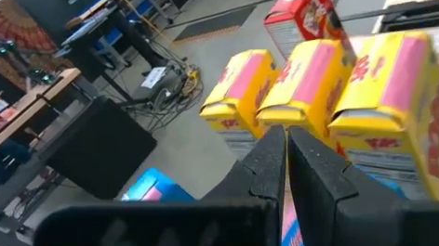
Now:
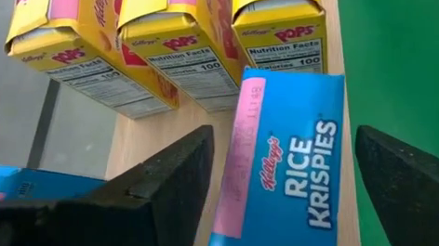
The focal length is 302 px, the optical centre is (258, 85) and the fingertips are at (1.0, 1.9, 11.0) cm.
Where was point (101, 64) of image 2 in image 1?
[248, 134]
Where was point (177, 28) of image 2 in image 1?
[293, 119]
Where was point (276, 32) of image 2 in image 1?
[366, 139]
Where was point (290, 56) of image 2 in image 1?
[385, 165]
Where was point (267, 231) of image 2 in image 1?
out of view
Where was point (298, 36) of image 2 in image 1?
[386, 147]
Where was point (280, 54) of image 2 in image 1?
[375, 161]
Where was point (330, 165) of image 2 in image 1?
out of view
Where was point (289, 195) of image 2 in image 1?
out of view
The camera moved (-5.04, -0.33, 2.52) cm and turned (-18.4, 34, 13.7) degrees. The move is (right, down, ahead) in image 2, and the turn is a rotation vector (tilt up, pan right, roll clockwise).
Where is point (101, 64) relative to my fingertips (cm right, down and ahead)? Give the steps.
Match in image 1: (248, 134)
Lens distortion: small
Without the rotation = (248, 134) rotated by (18.4, -34, -13.7) degrees = (43, 61)
Parallax in x = 43 - 101 = -58 px
Pixels from centre = 43 - 258 = -215 px
Depth = (focal length · move right - pixels from centre · move ahead) / parallax = (302 · (-5.04) - (-215) · 2.52) / (-58) = (-1522.08 - (-541.8)) / (-58) = -980.28 / (-58) = 16.9 cm
Right of the camera = (x - centre x) · depth / focal length = (101 - 258) · 16.9 / 302 = -8.8 cm
Down from the camera = (y - centre y) · depth / focal length = (64 - 85) · 16.9 / 302 = -1.2 cm
Offset = (right, down, depth) - fingertips = (-8.8, -1.2, 16.9) - (1.0, 1.9, 11.0) = (-9.8, -3.1, 5.9) cm
Between the fingers? no
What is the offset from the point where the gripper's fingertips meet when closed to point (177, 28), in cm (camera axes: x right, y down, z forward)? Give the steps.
Match in image 1: (293, 119)
Lens distortion: small
Without the rotation = (293, 119) rotated by (18.4, -34, -13.7) degrees = (96, 31)
Parallax in x = 96 - 177 = -81 px
Pixels from centre = 96 - 258 = -162 px
Depth = (focal length · move right - pixels from centre · move ahead) / parallax = (302 · (-5.04) - (-162) · 2.52) / (-81) = (-1522.08 - (-408.24)) / (-81) = -1113.84 / (-81) = 13.8 cm
Right of the camera = (x - centre x) · depth / focal length = (177 - 258) · 13.8 / 302 = -3.7 cm
Down from the camera = (y - centre y) · depth / focal length = (28 - 85) · 13.8 / 302 = -2.6 cm
Offset = (right, down, depth) - fingertips = (-3.7, -2.6, 13.8) - (1.0, 1.9, 11.0) = (-4.7, -4.5, 2.8) cm
Between the fingers? no
